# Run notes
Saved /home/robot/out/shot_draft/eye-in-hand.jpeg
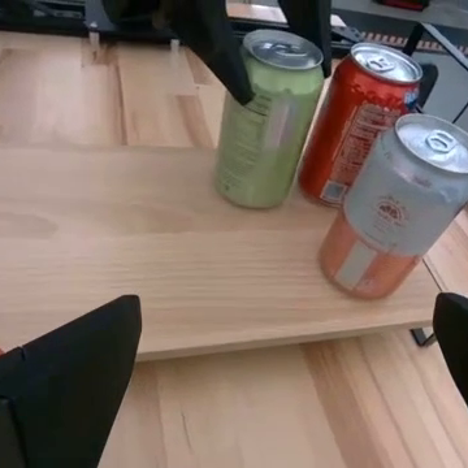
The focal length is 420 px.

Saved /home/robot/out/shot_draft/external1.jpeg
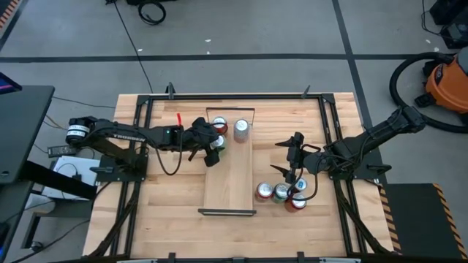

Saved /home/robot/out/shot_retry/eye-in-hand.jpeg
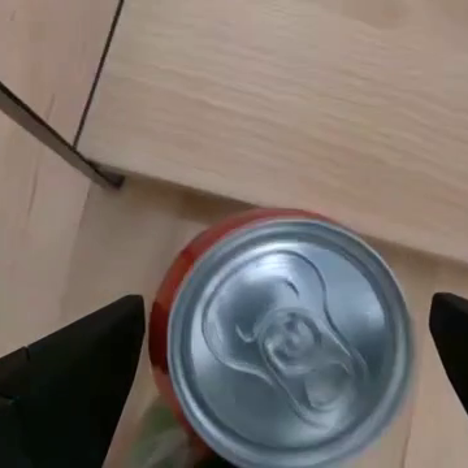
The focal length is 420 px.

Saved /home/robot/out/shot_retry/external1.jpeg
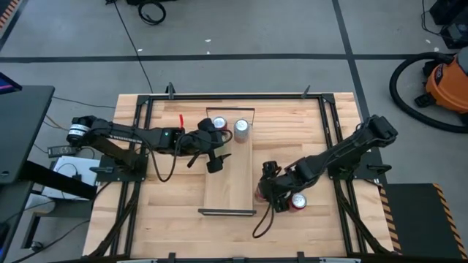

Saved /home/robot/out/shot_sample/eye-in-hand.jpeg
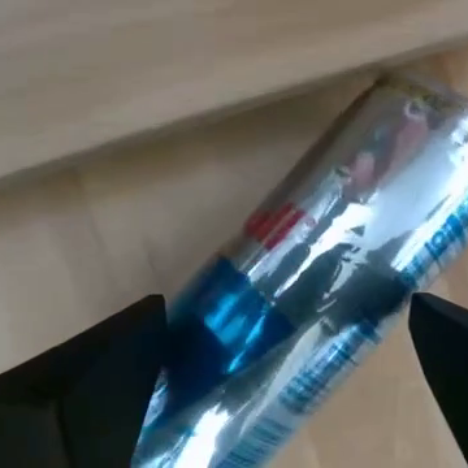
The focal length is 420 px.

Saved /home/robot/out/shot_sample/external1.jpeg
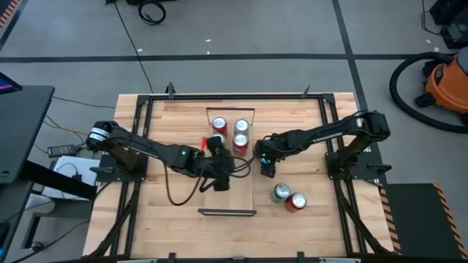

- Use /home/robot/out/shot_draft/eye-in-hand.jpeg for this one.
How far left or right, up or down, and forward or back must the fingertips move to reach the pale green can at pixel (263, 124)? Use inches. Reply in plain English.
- It needs 0.2 inches to the left, 1.0 inches up and 8.0 inches forward.
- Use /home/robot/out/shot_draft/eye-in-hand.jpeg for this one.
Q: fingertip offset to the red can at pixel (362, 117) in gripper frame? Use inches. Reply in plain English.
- Roughly 2.7 inches to the right, 1.2 inches up and 8.7 inches forward.
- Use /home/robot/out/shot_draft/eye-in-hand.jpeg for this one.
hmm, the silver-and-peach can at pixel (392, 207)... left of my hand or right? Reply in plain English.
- Easy: right.
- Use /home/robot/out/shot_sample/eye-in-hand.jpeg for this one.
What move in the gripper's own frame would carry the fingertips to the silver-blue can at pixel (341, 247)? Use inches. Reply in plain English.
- Travel 0.4 inches to the right, 0.7 inches up and 0.0 inches back.
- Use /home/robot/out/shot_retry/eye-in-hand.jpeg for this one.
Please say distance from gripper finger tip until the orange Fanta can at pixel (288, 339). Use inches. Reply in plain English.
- It's 0.6 inches.
